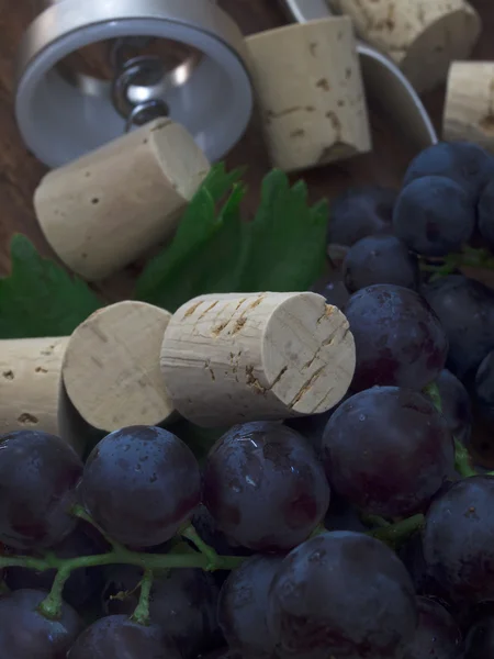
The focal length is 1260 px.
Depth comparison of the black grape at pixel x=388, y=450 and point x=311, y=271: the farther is point x=311, y=271.
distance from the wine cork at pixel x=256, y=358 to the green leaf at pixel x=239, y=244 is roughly eight centimetres
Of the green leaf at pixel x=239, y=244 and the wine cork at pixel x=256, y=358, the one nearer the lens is the wine cork.
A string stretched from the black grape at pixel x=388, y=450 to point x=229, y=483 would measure three centimetres.
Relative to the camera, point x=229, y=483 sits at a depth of twenty-one centimetres.
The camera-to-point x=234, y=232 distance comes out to thirty centimetres.
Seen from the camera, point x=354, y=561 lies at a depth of nineteen centimetres.
